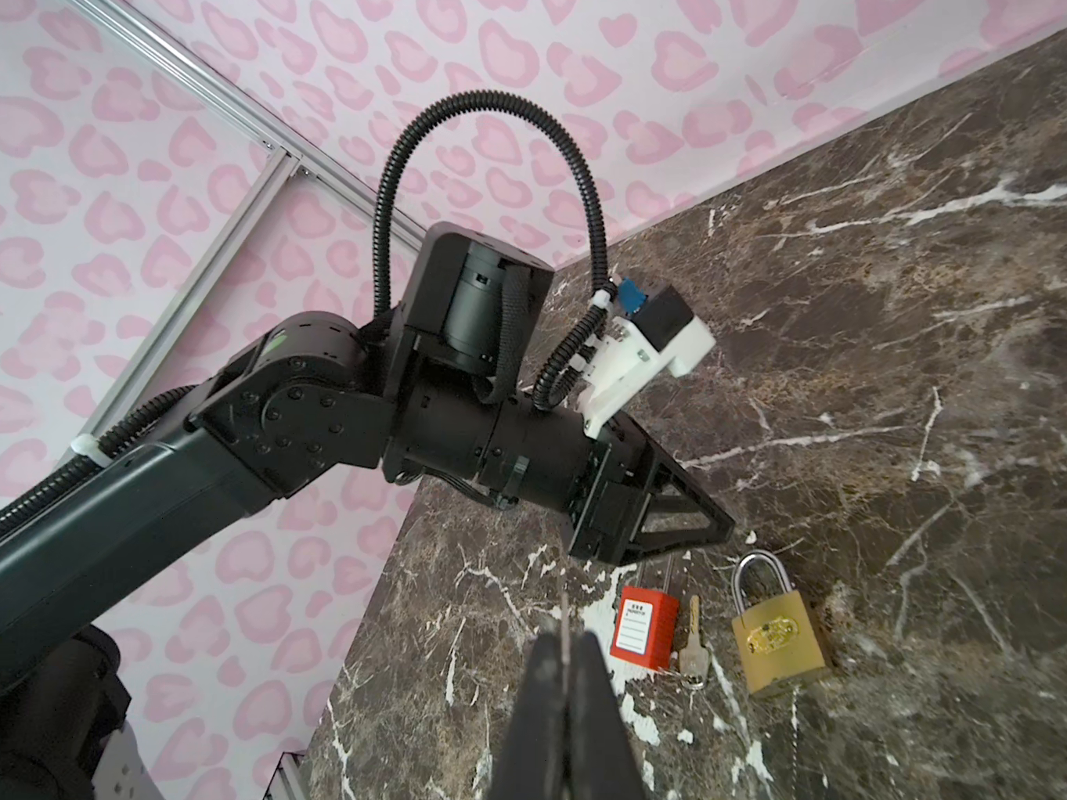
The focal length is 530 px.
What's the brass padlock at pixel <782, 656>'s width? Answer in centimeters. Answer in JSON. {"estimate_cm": 4}
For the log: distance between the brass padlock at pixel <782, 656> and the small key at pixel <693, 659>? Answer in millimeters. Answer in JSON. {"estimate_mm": 69}
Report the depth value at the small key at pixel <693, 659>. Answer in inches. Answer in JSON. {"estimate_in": 13}
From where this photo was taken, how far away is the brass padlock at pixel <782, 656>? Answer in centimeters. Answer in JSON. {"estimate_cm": 29}
